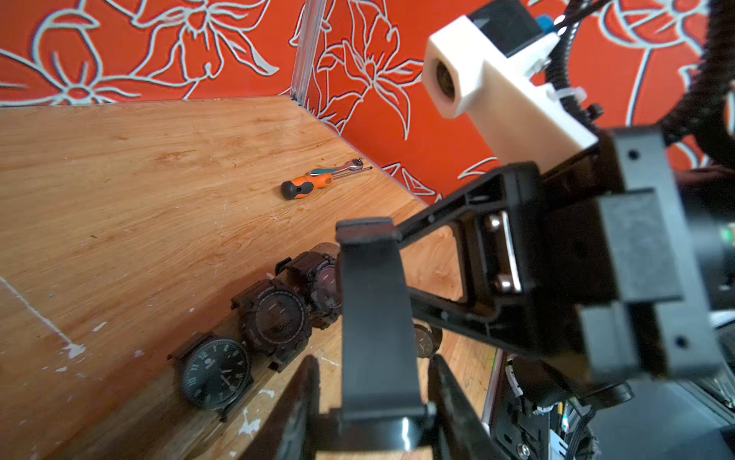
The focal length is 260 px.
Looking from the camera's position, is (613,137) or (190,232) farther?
(190,232)

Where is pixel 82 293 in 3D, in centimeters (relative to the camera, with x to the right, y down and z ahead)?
(-28.4, 6.5, 25.2)

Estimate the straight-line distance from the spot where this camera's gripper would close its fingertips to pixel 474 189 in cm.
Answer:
8.9

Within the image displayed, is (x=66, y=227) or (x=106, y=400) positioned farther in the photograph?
(x=66, y=227)

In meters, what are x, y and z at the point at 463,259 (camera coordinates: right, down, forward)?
(0.049, 0.018, 0.137)

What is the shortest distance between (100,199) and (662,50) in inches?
33.83

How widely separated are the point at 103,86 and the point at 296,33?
1.389 ft

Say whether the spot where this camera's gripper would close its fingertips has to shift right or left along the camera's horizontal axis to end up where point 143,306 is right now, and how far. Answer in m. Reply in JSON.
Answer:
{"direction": "left", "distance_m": 0.237}

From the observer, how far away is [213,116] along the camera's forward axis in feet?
1.880

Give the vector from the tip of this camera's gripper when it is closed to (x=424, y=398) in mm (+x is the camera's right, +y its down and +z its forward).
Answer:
(66, 157, 229)

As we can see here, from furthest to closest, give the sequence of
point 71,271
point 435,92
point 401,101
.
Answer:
1. point 401,101
2. point 71,271
3. point 435,92

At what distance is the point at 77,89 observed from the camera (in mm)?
397

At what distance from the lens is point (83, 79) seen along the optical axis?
15.57 inches

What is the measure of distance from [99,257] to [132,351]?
118 millimetres

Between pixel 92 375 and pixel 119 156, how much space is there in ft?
1.069

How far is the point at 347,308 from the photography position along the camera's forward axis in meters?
0.088

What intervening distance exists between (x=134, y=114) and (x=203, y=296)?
16.30 inches

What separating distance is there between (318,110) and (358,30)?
229 millimetres

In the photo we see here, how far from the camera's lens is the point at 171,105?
54.6cm

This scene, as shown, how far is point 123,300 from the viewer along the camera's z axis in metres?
0.263

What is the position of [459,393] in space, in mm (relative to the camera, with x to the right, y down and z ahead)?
(25, 46, 74)

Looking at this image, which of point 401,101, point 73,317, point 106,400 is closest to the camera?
point 106,400

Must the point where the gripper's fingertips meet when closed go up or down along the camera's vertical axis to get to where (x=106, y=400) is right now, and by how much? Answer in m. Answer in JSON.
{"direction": "down", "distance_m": 0.084}

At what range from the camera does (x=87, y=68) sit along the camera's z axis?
1.284 feet

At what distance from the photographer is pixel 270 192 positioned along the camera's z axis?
49.0cm

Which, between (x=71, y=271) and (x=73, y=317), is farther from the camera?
(x=71, y=271)

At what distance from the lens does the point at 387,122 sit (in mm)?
693
